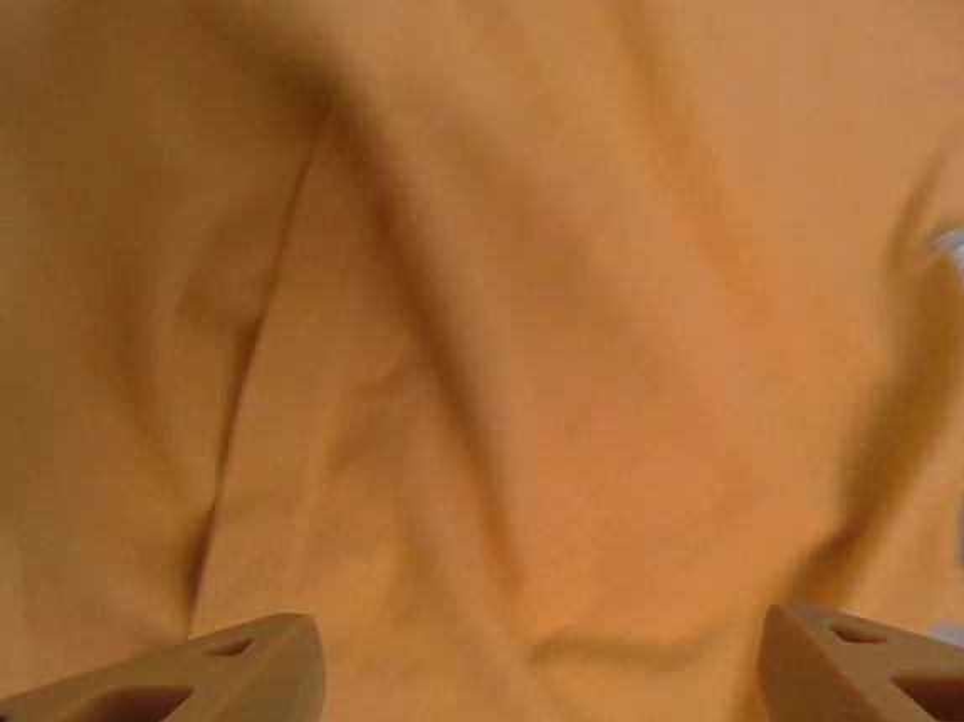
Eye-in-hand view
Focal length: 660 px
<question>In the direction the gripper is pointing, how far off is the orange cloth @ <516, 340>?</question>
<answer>11.2 cm</answer>
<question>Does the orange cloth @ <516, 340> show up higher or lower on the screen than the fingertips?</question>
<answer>higher</answer>
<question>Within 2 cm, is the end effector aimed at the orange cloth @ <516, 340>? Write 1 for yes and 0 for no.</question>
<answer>1</answer>
